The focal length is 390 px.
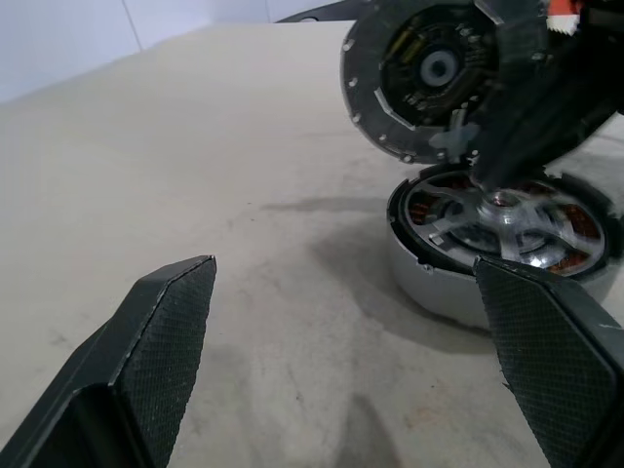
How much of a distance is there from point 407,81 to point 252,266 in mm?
109

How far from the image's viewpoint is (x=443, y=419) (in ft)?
0.396

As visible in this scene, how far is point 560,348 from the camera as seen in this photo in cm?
6.8

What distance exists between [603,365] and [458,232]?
10.2 centimetres

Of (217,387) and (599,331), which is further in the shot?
(217,387)

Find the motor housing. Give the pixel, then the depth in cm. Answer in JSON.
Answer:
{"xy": [438, 289], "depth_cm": 14.4}

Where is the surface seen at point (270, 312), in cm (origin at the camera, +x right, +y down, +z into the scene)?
(-1.6, 3.2, 16.4)

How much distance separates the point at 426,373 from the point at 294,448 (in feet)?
0.168

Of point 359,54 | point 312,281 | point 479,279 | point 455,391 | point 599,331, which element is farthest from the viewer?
point 312,281

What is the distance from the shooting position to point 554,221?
0.152 metres

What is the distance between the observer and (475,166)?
0.519 feet

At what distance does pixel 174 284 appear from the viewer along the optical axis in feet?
0.254

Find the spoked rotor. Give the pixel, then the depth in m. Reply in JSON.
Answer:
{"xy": [507, 219], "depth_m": 0.155}

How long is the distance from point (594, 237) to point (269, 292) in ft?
0.434

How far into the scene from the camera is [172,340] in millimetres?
74

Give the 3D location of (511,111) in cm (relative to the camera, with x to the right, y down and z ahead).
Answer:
(7.9, -4.9, 14.6)

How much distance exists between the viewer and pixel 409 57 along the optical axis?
0.494 feet

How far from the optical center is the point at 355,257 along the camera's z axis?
18.3 centimetres

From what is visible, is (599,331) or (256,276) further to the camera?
(256,276)
